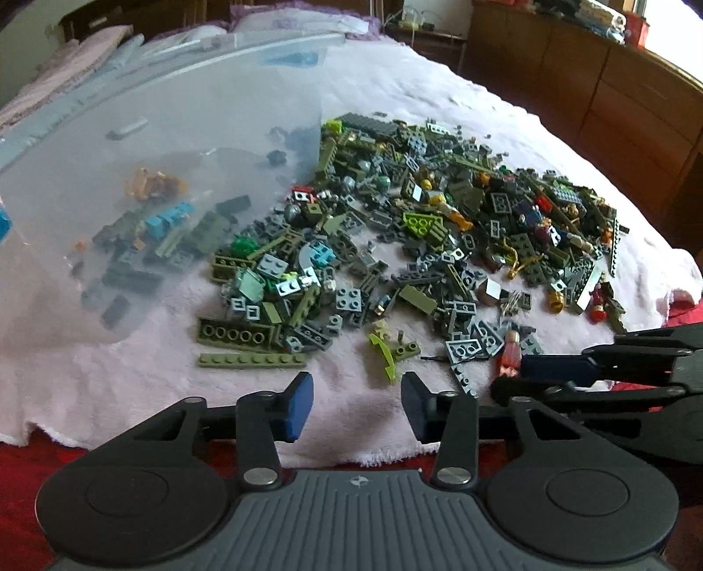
> From where this photo was taken, how far away is pixel <595, 149>, in metres?
0.998 metres
> Would pixel <283, 319> be farther from the viewpoint than pixel <637, 264>? Return a boolean.
false
> Compare the depth of pixel <398, 82> and pixel <598, 319>; which is closer to the camera?
pixel <598, 319>
> What distance is pixel <487, 66> from the camera at, in metres?
1.426 metres
> What's the distance between pixel <598, 319> and pixel <163, 319>, in metres?
0.335 metres
> Distance of pixel <163, 319> from camera < 0.3 metres? Return a boolean.
true
